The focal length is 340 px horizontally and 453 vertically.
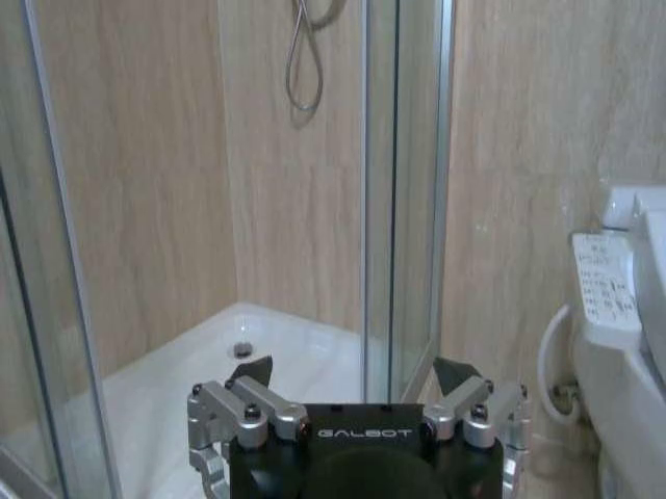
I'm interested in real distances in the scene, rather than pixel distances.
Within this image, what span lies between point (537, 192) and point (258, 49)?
0.962m

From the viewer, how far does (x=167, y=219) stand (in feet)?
3.801

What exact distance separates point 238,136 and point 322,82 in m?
0.392

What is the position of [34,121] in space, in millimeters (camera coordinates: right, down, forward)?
(-446, -150, 500)

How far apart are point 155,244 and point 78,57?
1.447ft

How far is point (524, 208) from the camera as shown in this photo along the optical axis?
3.031 feet

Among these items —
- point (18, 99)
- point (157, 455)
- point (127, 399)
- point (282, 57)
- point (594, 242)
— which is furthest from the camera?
point (282, 57)

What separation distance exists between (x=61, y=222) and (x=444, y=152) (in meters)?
0.892

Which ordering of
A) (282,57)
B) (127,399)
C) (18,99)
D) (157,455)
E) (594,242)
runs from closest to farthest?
(18,99) < (594,242) < (157,455) < (127,399) < (282,57)

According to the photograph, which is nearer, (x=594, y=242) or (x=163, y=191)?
(x=594, y=242)

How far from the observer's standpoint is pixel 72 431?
609 millimetres

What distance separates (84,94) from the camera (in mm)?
909

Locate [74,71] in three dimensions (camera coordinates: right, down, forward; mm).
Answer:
(-686, -363, 883)

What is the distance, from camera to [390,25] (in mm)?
626

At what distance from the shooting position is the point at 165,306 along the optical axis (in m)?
1.187

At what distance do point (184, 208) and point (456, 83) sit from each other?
944 mm

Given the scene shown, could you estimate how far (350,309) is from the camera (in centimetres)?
121.8

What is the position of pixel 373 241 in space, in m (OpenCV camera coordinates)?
(0.072, -0.022, 0.688)

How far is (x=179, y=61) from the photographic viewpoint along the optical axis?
114.8 centimetres

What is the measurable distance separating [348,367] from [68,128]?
0.944 metres

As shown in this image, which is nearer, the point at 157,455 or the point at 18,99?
the point at 18,99

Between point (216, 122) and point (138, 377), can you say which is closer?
point (138, 377)

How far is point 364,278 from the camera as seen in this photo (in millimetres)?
679
